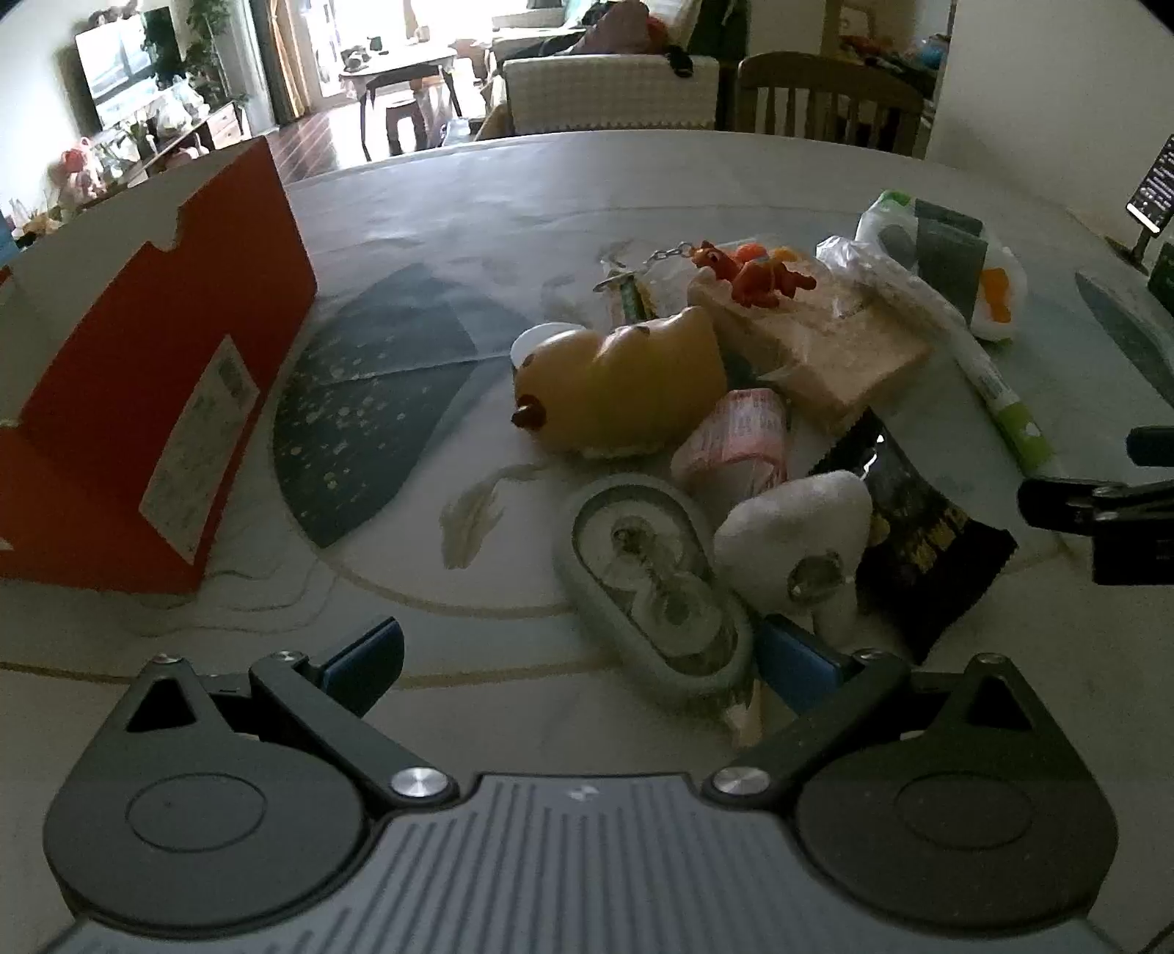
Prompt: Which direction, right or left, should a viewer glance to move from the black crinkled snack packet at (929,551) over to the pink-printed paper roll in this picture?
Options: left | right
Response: left

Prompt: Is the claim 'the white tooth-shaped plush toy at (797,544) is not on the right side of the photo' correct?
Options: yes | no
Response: no

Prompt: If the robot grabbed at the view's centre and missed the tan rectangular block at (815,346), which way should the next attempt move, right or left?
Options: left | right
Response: right

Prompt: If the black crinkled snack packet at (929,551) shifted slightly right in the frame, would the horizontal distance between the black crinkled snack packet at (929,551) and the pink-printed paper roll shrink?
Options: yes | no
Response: no

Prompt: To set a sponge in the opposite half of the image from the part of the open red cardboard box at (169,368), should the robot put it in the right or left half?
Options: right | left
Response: right

